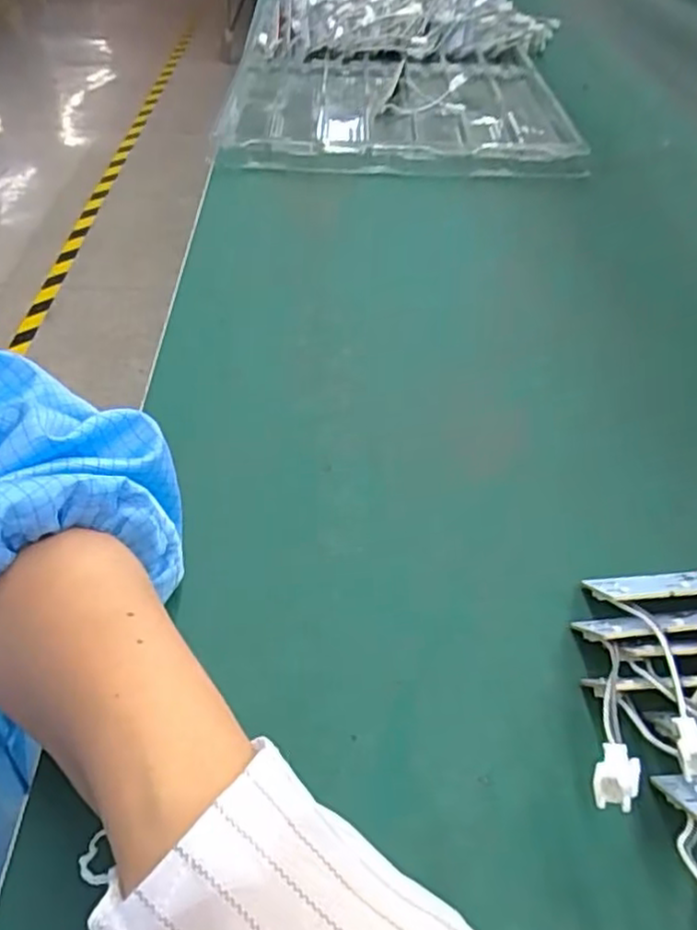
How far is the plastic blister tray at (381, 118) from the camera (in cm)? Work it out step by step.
Edge pixels: (215, 136), (585, 140)
Actual span ≈ 37.2 cm
Span in the image = sqrt((585 - 215)^2 + (140 - 136)^2) = 370 px
Focal length ≈ 690 px
Depth = focal length * actual span / span in the image = 690 * 37.2 / 370 = 69.4 cm
